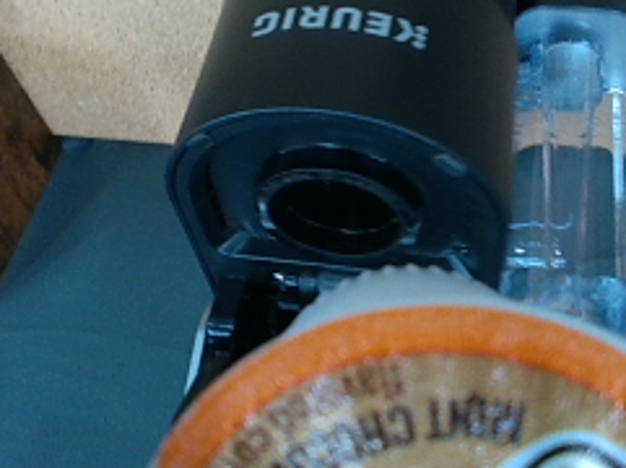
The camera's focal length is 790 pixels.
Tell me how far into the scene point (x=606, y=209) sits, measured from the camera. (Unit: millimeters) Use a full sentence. Along the camera's viewing axis, point (x=606, y=209) is 410 mm out.
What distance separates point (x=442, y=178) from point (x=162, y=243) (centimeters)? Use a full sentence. Taking depth into account, point (x=442, y=178) and point (x=162, y=243) are 45.9 cm apart.
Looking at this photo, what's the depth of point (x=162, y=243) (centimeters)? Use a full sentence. The depth of point (x=162, y=243) is 68.1 cm.
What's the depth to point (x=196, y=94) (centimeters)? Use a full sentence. Seen from the camera, point (x=196, y=94) lies at a depth of 26.8 cm.
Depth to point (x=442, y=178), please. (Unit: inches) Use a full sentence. Relative to the camera, point (x=442, y=178) sits at a depth of 10.0 in.
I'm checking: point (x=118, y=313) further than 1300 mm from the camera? No.
